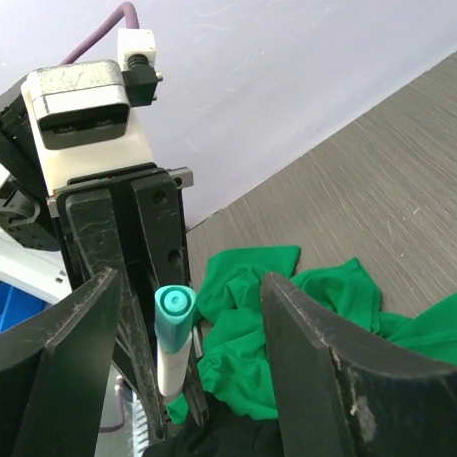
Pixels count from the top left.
Q: Quick one: depth of the teal pen cap at (174, 296)?
A. 8cm B. 14cm
A: B
